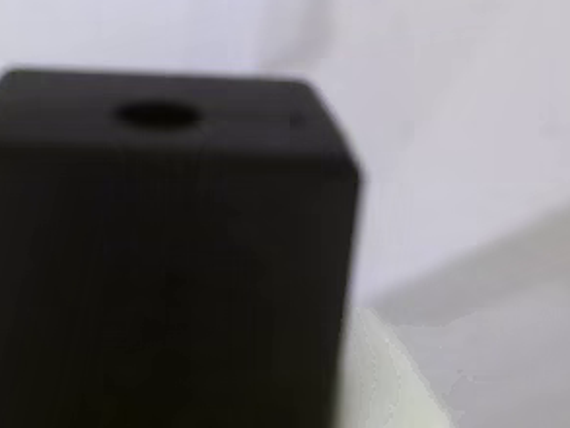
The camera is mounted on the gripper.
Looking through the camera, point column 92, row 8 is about 17cm away.
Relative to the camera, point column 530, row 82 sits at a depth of 17cm.
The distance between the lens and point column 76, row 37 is 17cm.
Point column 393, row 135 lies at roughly 17cm from the camera.
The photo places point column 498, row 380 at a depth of 18cm.
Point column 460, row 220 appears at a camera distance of 17cm.
